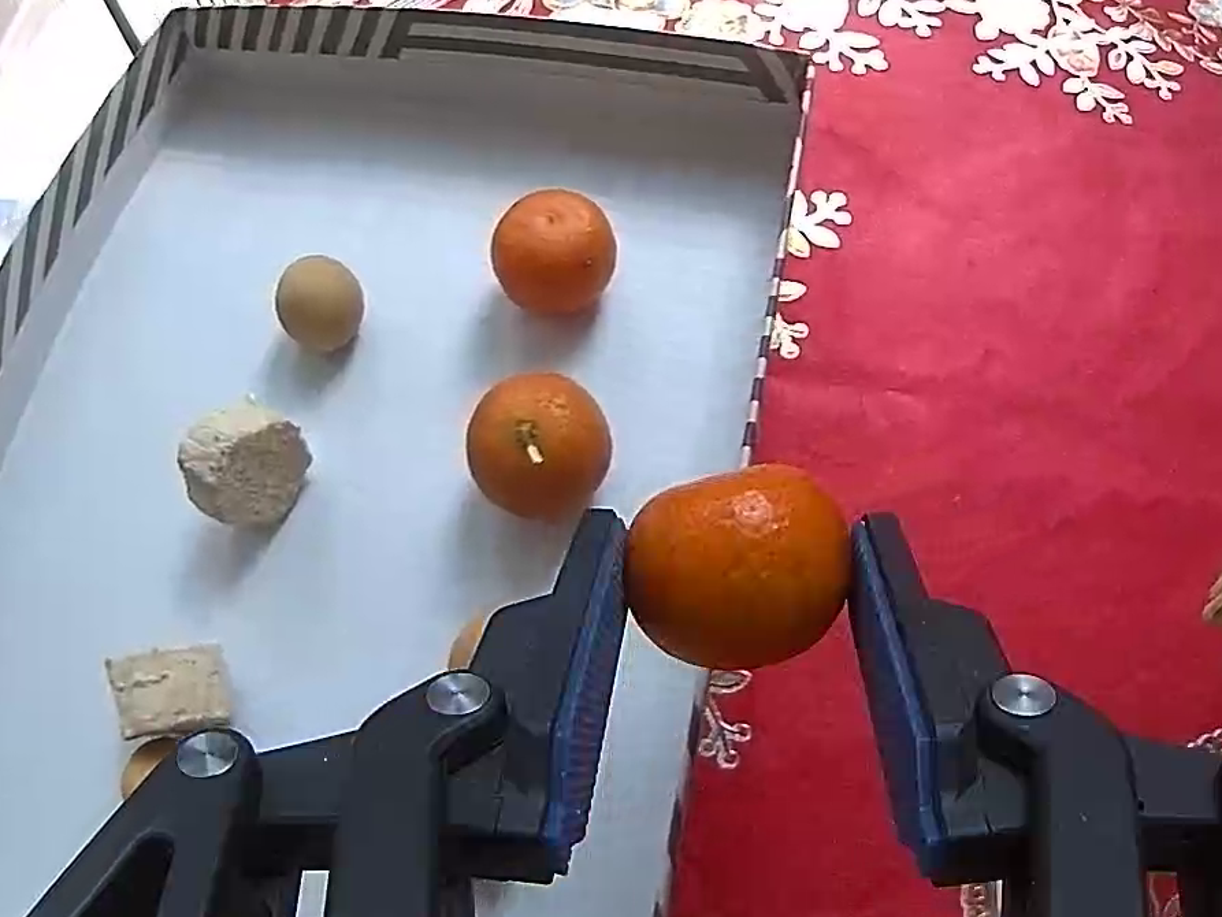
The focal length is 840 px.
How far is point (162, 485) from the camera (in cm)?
18.9
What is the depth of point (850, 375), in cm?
21.7
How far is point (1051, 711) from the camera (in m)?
0.076
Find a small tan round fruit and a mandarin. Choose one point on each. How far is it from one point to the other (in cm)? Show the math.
Small tan round fruit: at (318, 304), depth ≈ 19.7 cm
Mandarin: at (742, 568), depth ≈ 10.6 cm
Gap in the image plane ≈ 11.4 cm
Depth gap = 19.7 - 10.6 = 9.1 cm
Total distance = √(gap in the image plane² + depth gap²) = √(11.4² + 9.1²) = 14.6 cm
